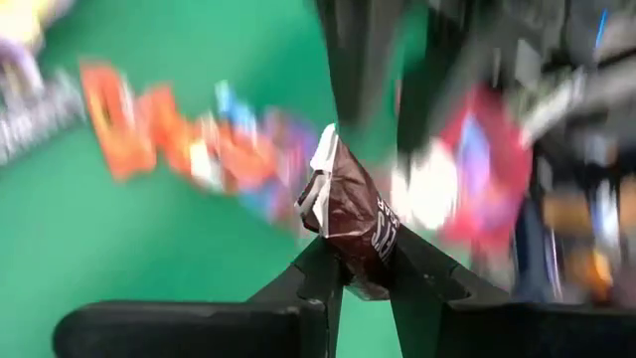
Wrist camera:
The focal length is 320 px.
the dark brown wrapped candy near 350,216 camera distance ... 0.08 m
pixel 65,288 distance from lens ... 0.21 m
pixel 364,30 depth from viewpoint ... 0.12 m
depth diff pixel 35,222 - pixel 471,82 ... 0.07 m
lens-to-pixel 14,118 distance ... 0.21 m
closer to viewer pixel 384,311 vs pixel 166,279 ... pixel 166,279
